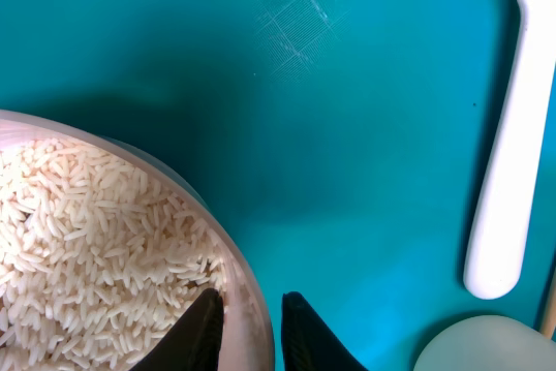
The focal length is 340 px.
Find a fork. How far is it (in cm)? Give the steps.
Position in the image: (511, 155)
Edge pixels: (493, 144), (539, 152)
Apparent span = sqrt((539 - 493)^2 + (152 - 144)^2) = 47 px
True span ≈ 1.5 cm
Distance = focal length * true span / apparent span = 340 * 1.5 / 47 = 10.9 cm
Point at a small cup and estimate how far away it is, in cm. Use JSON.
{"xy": [481, 346], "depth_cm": 12.8}
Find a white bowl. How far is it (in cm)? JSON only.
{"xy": [159, 169], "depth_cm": 10.7}
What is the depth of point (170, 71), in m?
0.106
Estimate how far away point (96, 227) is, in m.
0.105
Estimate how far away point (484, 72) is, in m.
0.113
